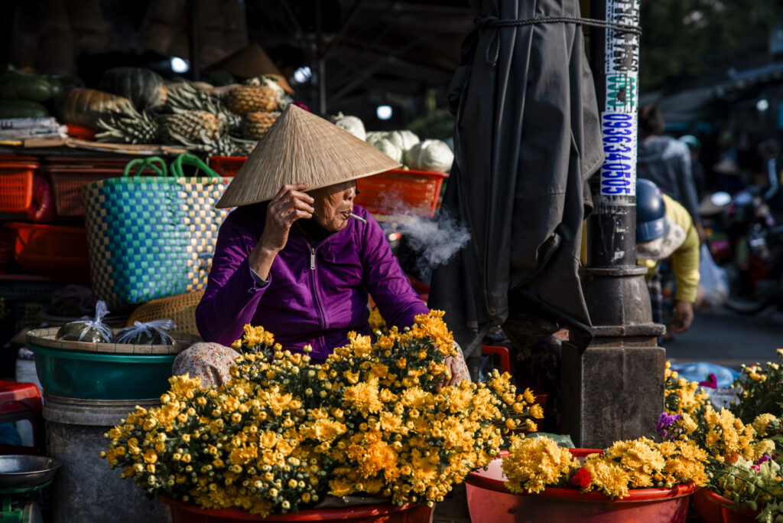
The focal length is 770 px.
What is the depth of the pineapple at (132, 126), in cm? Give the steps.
Endpoints: (95, 123), (159, 123)
True span ≈ 34.2 cm
Apparent span = 159 - 95 = 64 px
Depth = focal length × true span / apparent span = 770 × 34.2 / 64 = 411.5 cm
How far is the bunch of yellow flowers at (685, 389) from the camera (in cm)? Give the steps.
Endpoints: (668, 361), (668, 412)
True span ≈ 20.9 cm
Apparent span = 412 - 361 = 51 px
Depth = focal length × true span / apparent span = 770 × 20.9 / 51 = 315.5 cm
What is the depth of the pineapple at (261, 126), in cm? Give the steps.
Endpoints: (242, 117), (277, 117)
True span ≈ 19.7 cm
Apparent span = 277 - 242 = 35 px
Depth = focal length × true span / apparent span = 770 × 19.7 / 35 = 433.4 cm
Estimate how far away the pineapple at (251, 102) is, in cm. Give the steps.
Endpoints: (225, 102), (276, 96)
True span ≈ 29.9 cm
Apparent span = √((276 - 225)² + (102 - 96)²) = 51 px
Depth = focal length × true span / apparent span = 770 × 29.9 / 51 = 451.4 cm
